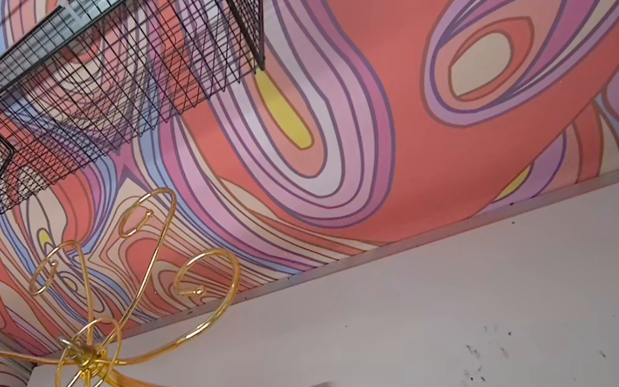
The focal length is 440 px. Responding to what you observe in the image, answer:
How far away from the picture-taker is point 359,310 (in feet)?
1.965

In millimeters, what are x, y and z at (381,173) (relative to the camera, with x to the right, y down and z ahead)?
(82, -21, 614)

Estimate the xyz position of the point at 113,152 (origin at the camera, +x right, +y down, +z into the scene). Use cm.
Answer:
(-27.0, -5.6, 56.7)

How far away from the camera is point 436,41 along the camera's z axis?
0.523 m

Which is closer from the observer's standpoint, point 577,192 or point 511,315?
point 511,315

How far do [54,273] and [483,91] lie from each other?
2.181ft

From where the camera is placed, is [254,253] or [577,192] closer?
[577,192]

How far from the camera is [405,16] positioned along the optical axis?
50.6 centimetres

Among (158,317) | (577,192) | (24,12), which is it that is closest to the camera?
(24,12)

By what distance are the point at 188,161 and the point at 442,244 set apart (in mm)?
346

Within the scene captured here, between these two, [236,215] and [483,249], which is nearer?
[483,249]

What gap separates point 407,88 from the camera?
0.551 metres

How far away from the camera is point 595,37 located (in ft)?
1.757

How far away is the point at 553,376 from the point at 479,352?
0.063 m

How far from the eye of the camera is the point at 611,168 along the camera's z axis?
62.8 cm

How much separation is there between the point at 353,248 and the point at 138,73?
383 mm

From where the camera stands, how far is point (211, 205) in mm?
629

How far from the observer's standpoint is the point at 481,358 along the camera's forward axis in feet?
1.652

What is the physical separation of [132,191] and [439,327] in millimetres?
433

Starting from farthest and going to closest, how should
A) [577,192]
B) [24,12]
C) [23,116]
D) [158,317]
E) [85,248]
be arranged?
[158,317]
[85,248]
[577,192]
[23,116]
[24,12]

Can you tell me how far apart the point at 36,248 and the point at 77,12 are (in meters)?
0.423

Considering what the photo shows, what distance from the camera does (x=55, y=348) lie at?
2.696 feet

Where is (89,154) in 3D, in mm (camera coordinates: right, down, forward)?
(-306, -54, 563)
